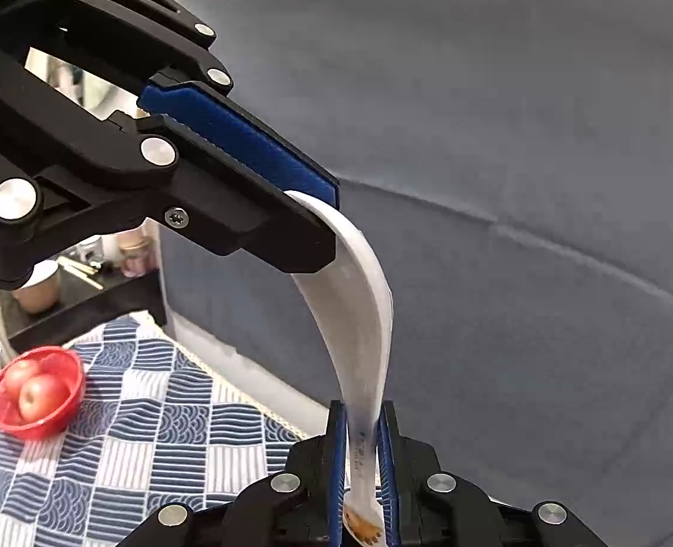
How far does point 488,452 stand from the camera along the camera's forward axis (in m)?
0.337

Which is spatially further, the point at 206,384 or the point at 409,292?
the point at 206,384

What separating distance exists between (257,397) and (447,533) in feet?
1.658

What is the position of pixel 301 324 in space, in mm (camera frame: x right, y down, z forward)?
(-45, 64, 456)

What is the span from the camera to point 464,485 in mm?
71

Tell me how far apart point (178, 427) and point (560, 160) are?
1.701 ft

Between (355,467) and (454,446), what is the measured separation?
0.310 m

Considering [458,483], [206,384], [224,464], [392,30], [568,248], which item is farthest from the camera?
[206,384]

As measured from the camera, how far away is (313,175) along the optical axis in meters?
0.103

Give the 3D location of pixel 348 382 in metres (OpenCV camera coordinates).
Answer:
(0.004, 0.035, 0.115)

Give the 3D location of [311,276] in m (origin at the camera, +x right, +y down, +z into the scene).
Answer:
(-0.007, 0.001, 0.110)

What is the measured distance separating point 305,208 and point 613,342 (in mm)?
281

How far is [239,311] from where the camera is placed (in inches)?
21.10

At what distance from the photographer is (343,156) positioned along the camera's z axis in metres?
0.350

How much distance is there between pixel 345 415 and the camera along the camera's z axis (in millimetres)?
110

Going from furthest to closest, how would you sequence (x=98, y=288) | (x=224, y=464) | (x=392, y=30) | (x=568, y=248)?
(x=98, y=288), (x=224, y=464), (x=392, y=30), (x=568, y=248)

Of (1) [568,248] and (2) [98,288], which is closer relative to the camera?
(1) [568,248]

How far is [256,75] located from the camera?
38.8 cm

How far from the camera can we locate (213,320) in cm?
59.6

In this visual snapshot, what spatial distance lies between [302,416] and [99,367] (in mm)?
348

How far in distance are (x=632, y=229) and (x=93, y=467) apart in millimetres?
611

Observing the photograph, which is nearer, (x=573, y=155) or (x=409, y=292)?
(x=573, y=155)

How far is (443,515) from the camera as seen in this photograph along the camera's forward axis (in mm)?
65
